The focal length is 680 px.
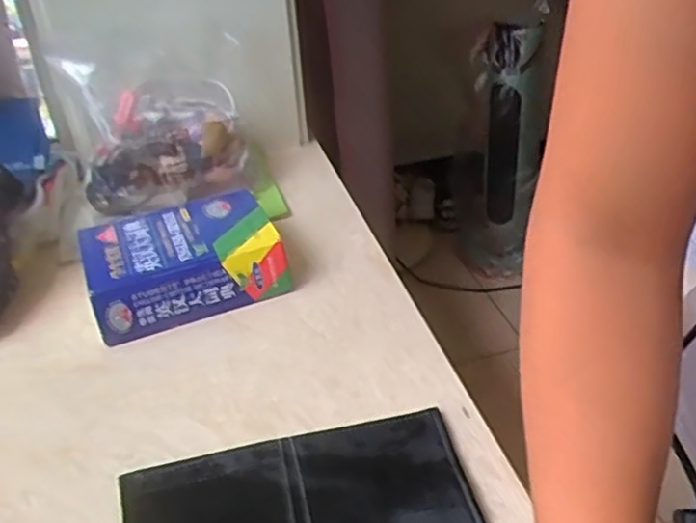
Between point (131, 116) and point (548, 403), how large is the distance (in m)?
0.795

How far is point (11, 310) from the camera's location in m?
0.798

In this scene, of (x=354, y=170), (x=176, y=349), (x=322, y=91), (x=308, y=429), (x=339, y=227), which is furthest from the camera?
(x=354, y=170)

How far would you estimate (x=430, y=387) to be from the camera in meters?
0.638

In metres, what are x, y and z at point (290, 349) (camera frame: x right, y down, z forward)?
(-0.059, 0.091, 0.705)

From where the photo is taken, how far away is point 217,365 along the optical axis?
692mm

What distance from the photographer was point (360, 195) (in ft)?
4.576

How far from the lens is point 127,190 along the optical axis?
2.996 feet

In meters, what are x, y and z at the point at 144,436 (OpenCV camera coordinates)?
(-0.186, 0.159, 0.619)

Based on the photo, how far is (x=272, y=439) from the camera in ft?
1.951

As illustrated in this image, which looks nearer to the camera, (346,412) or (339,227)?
(346,412)

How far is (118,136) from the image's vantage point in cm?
88.1

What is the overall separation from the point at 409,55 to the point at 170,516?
123.9 centimetres

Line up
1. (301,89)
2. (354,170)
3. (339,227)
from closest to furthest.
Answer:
1. (339,227)
2. (301,89)
3. (354,170)

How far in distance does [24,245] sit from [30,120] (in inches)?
12.74

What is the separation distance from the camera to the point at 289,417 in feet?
2.060

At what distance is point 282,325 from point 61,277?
32.8 centimetres

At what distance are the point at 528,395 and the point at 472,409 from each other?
30.0 cm

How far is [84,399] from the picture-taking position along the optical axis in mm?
660

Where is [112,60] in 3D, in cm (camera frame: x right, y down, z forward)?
(-31.2, -26.6, 90.0)

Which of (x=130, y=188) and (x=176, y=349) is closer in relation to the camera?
(x=176, y=349)

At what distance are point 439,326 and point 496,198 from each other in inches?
15.43

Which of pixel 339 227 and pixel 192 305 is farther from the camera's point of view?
pixel 339 227
